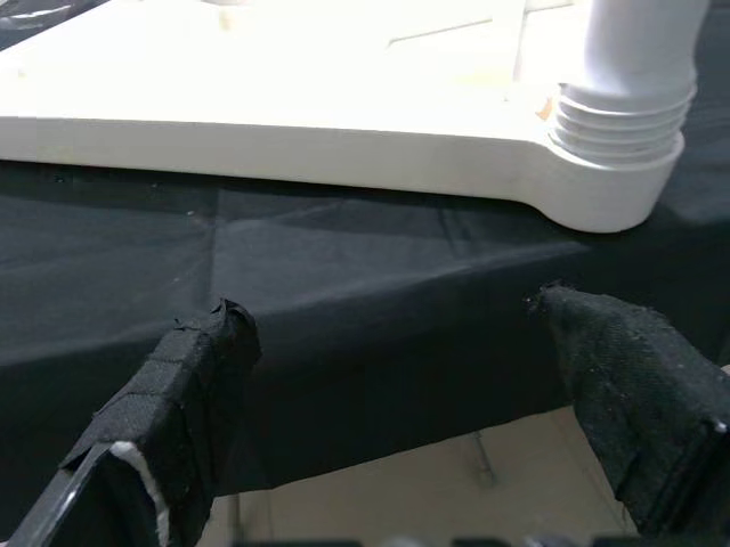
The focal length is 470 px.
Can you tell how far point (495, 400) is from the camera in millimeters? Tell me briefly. Its depth is about 261 mm.
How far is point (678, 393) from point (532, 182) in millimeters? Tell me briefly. Around 177 mm, point to point.
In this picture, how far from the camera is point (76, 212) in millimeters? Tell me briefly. It's roughly 271 mm from the lens.
